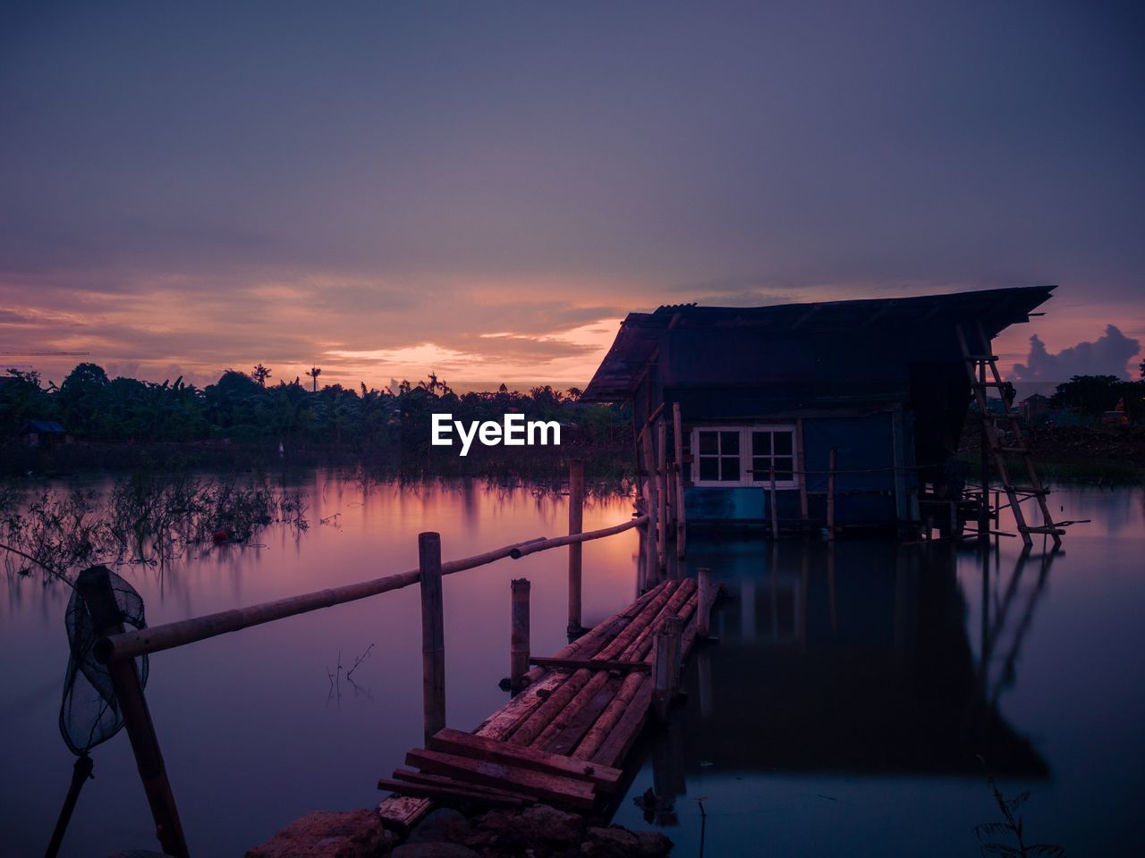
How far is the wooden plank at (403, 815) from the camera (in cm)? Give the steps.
Edges: (377, 808), (427, 813)
True size: about 28.2 cm
Size in the image = sqrt((427 - 377)^2 + (813 - 808)^2) = 50 px
Focal length: about 770 px
Distance from the camera = focal length * true size / size in the image = 770 * 28.2 / 50 = 434.3 cm
